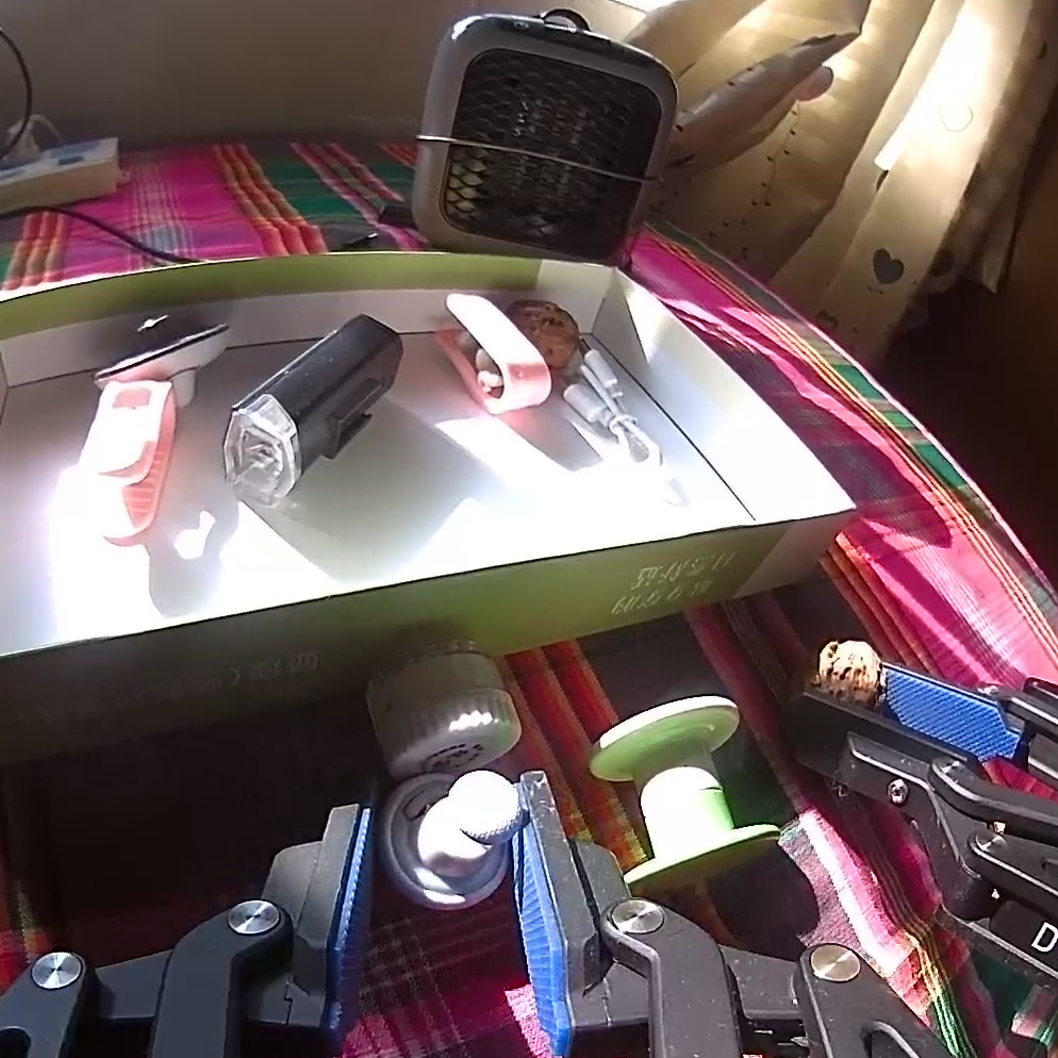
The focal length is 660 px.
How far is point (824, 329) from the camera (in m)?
0.76
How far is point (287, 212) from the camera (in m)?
0.31
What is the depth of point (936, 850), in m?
0.10
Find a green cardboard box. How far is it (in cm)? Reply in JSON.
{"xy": [336, 637], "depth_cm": 11.9}
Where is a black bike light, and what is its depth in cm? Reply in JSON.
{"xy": [315, 413], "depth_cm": 15.9}
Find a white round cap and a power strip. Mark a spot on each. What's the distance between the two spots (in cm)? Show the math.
White round cap: pixel (443, 722), depth: about 11.5 cm
Power strip: pixel (17, 189), depth: about 26.8 cm
Gap across the image: about 37.9 cm
Depth gap = 26.8 - 11.5 = 15.3 cm
Distance = sqrt(gap across the image^2 + depth gap^2) = sqrt(37.9^2 + 15.3^2) = 40.9 cm
